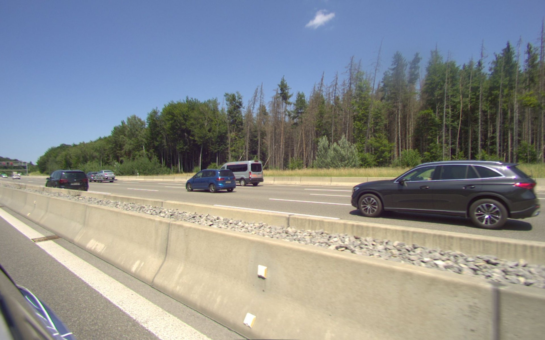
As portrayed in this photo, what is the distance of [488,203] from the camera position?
6.69 m

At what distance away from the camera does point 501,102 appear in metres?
54.0

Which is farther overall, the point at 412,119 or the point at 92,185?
the point at 412,119

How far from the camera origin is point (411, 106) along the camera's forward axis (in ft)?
193

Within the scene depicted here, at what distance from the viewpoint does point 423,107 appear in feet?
173

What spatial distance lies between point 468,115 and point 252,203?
60.8m

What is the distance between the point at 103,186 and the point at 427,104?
59.7m

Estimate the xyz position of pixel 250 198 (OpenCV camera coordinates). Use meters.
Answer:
(-0.98, 1.58, 15.86)

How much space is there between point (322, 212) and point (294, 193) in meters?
9.70

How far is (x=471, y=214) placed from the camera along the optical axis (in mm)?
6959

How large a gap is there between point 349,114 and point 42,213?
192ft

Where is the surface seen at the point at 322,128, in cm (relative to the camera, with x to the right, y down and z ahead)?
(1208, -881, 6327)

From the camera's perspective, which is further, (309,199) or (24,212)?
(309,199)

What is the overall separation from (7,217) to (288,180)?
22.9 meters

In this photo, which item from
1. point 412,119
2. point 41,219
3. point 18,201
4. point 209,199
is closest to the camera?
point 41,219

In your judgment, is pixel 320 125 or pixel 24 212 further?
pixel 320 125

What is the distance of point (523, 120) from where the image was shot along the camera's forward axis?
5379 cm

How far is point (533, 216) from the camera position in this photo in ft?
20.5

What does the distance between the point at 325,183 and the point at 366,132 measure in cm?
2991

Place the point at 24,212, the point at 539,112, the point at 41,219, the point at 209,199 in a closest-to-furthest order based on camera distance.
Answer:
the point at 41,219, the point at 24,212, the point at 209,199, the point at 539,112

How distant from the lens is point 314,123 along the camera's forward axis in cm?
6299

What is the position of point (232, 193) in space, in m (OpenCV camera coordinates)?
(-2.52, 1.65, 19.87)

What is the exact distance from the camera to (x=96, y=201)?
322 inches
